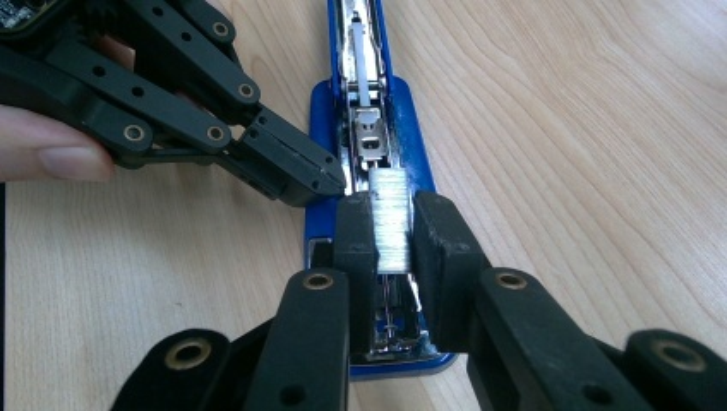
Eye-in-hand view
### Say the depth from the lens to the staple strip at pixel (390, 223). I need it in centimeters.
9.6 centimeters

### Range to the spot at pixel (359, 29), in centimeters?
16.7 centimeters

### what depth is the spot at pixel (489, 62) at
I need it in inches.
8.0 inches

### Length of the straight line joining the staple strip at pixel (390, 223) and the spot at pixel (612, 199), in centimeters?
12.8 centimeters

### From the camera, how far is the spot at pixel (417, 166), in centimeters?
16.1 centimeters

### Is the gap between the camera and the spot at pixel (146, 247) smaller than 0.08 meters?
no

